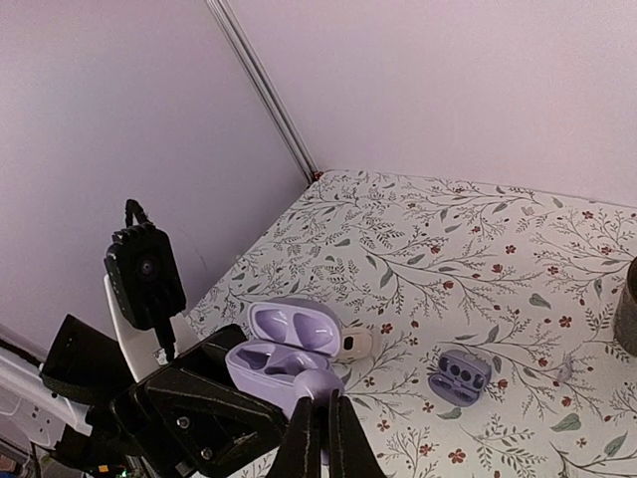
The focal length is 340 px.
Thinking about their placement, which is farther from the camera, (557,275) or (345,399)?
(557,275)

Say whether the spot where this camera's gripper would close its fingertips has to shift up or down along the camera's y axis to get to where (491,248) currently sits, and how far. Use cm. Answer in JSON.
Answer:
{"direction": "up", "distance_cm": 3.5}

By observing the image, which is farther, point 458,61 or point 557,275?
point 458,61

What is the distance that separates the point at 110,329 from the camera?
607 millimetres

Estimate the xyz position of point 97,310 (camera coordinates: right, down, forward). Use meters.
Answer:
(-0.457, 0.150, 0.582)

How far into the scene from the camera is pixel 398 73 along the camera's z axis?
518 mm

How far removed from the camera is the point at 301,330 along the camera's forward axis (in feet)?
0.43

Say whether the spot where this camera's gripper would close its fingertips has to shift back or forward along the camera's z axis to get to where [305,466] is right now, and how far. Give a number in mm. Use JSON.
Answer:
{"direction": "back", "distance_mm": 34}

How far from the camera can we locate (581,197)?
0.43m

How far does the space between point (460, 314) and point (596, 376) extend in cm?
19.4

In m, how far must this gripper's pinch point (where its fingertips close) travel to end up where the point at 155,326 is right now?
0.12

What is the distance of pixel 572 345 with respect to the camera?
299 mm

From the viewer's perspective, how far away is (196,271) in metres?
0.73

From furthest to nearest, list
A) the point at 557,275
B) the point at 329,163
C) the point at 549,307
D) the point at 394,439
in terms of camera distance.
the point at 329,163 → the point at 557,275 → the point at 549,307 → the point at 394,439

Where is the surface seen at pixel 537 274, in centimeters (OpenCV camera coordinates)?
(29.0, 5.0, 38.7)

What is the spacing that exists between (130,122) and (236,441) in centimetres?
63.0

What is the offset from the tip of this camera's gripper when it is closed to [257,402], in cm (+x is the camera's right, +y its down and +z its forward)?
(-2.6, 1.3, 2.8)

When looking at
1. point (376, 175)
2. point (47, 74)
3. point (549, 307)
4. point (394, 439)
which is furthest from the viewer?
point (376, 175)

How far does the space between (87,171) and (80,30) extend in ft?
0.92

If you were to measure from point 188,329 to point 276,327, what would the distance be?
0.09m

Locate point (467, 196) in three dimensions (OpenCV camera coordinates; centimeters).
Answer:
(25.9, -7.0, 55.6)

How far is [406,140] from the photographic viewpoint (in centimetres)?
62.1

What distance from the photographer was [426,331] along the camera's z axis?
41.0cm

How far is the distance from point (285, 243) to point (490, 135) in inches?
17.35

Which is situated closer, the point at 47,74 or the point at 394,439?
the point at 394,439

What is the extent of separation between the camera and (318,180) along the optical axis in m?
0.87

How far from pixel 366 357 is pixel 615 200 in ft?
1.49
